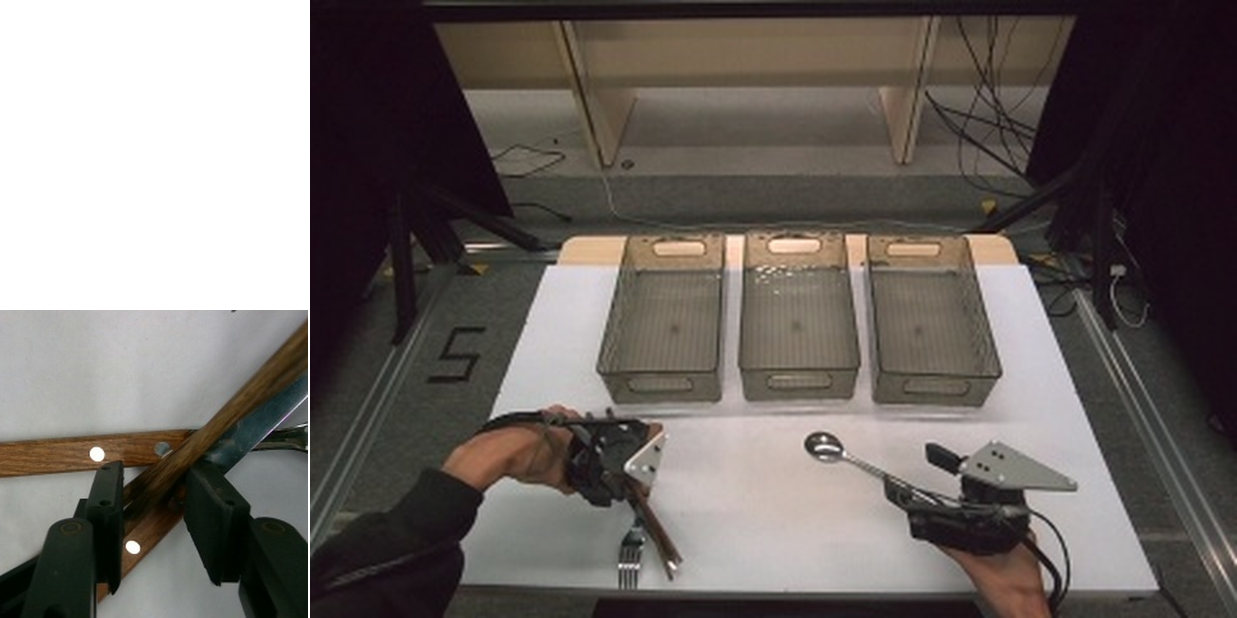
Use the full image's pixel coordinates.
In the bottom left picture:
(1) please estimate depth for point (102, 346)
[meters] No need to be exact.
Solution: around 0.11 m
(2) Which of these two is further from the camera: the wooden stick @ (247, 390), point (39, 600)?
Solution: the wooden stick @ (247, 390)
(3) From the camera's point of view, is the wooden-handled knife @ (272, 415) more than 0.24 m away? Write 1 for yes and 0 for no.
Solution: 0
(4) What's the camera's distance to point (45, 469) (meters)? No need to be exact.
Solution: around 0.12 m
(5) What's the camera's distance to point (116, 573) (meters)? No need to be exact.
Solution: around 0.07 m
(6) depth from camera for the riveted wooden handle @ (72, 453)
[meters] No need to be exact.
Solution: around 0.12 m
